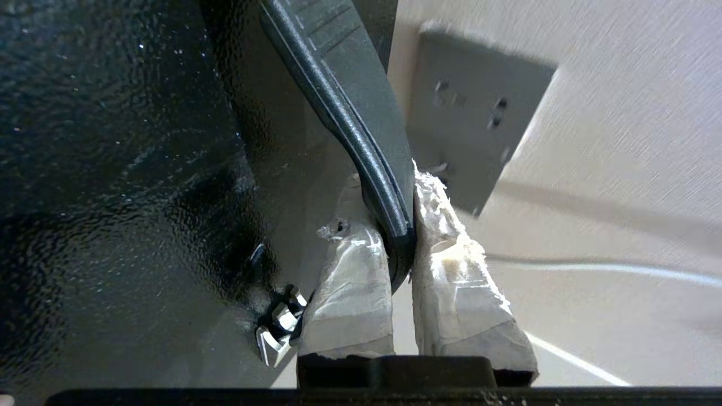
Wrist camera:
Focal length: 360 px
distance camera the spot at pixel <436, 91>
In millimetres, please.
274 millimetres
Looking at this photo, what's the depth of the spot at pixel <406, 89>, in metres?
0.282 metres
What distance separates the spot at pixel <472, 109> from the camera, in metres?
0.272 metres
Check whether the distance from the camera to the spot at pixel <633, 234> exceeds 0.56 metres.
no
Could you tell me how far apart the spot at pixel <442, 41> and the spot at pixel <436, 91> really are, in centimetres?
3.8 centimetres
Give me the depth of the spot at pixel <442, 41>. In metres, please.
0.246 metres
